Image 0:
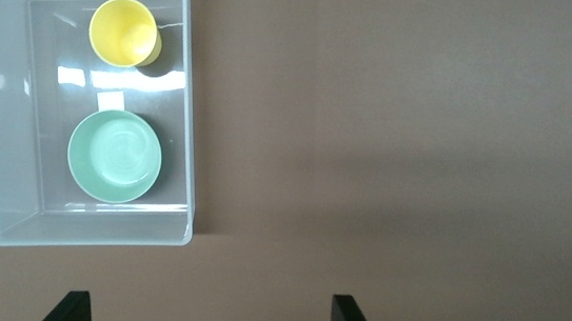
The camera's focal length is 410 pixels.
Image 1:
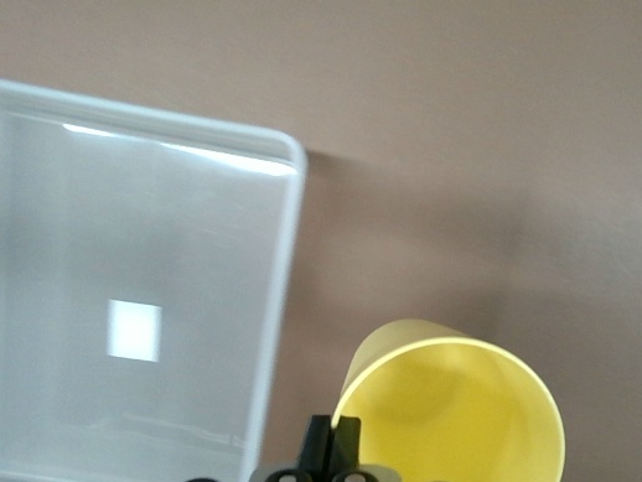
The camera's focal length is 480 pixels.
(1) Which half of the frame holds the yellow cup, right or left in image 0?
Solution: left
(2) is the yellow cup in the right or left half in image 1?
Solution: right
